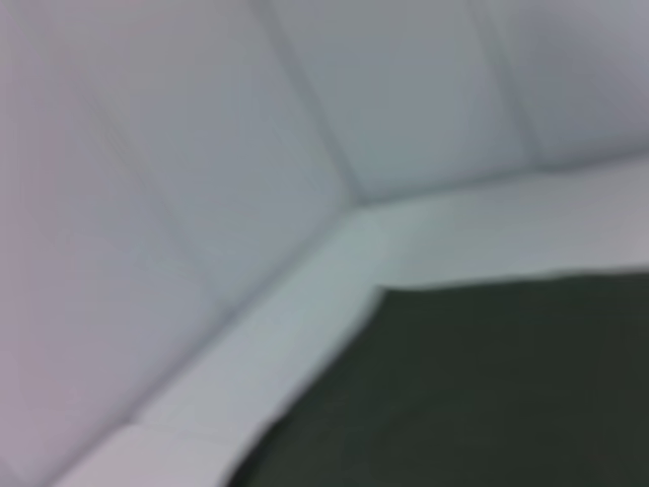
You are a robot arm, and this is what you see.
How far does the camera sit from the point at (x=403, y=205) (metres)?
1.164
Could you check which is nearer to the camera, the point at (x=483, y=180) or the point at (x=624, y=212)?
point at (x=624, y=212)
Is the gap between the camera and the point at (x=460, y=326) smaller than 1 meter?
Yes.
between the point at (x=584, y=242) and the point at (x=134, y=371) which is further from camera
point at (x=134, y=371)
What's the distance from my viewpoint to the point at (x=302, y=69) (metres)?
1.111
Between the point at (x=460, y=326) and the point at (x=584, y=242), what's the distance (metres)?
0.186
